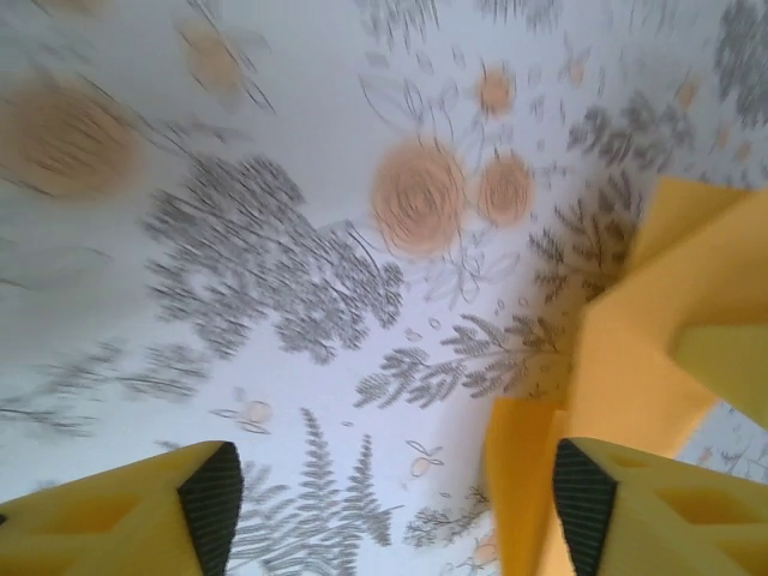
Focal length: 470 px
fingertips—the paper at column 672, row 336 distance in centimetres? Reply in plain English. -> The Euclidean distance from the gripper fingertips to the paper at column 672, row 336 is 13.0cm.
